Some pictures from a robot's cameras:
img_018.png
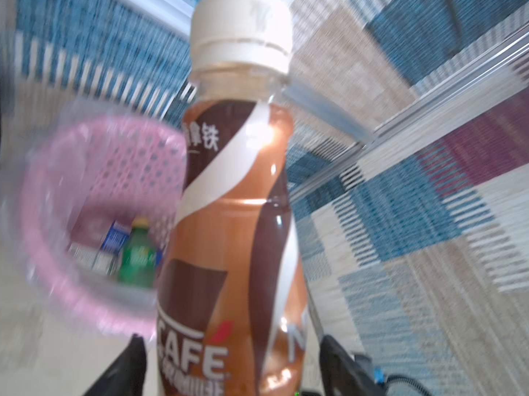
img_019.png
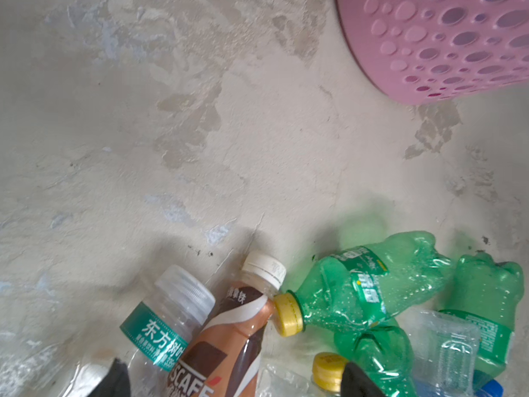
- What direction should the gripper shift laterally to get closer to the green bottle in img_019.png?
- right
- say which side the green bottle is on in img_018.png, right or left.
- left
